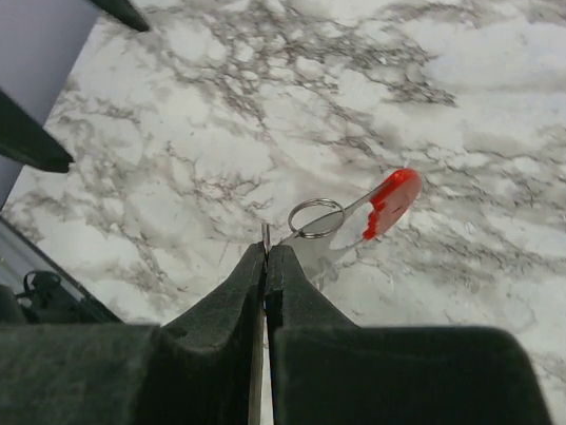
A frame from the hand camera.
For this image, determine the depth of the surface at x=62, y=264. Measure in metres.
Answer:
The camera is 0.566 m from the surface at x=62, y=264.
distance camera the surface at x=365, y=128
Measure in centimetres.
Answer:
The surface at x=365, y=128 sits about 42.1 cm away.
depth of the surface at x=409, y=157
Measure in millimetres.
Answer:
The camera is 398 mm from the surface at x=409, y=157.
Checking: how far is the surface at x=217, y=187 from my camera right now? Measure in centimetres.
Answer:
I'd estimate 48.3 cm.
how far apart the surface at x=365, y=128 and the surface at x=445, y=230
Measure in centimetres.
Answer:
They're about 12.9 cm apart.
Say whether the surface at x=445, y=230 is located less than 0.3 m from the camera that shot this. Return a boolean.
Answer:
false
